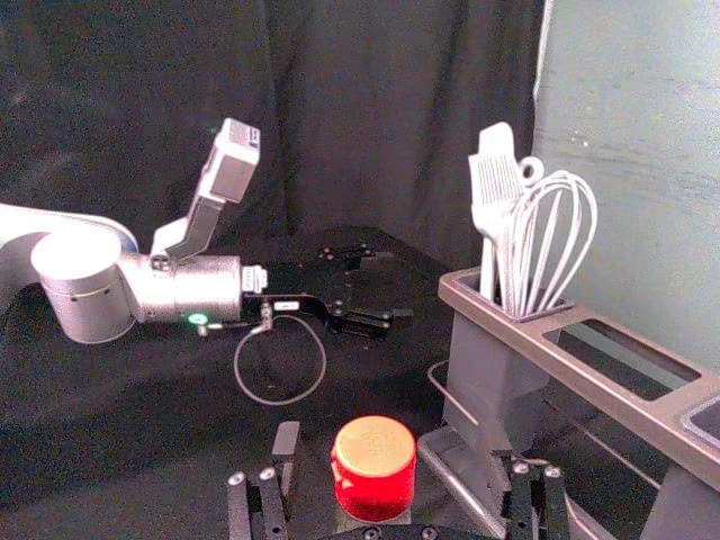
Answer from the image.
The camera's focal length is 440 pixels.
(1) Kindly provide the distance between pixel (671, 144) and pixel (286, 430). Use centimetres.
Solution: 77.0 cm
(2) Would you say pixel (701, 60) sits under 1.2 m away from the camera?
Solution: yes
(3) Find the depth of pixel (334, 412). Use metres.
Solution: 0.408 m
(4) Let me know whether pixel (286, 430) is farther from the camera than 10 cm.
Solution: yes
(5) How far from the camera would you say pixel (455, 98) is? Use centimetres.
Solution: 83.9 cm
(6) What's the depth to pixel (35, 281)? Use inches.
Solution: 14.3 in
